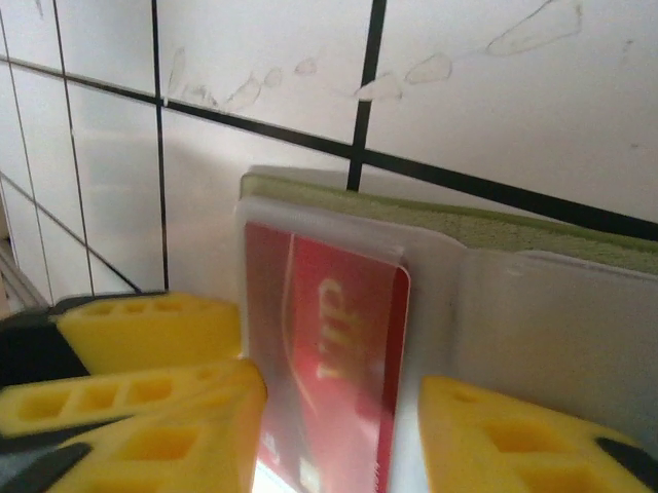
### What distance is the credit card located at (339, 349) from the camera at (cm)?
10.1

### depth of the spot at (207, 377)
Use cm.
10.5

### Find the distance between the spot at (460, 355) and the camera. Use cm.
8.6

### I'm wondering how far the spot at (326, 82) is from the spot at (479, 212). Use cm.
5.1

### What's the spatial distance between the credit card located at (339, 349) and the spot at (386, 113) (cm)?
5.8

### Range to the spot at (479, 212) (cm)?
8.5

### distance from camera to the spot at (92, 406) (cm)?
9.8

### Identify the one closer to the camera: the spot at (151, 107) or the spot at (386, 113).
spot at (386, 113)

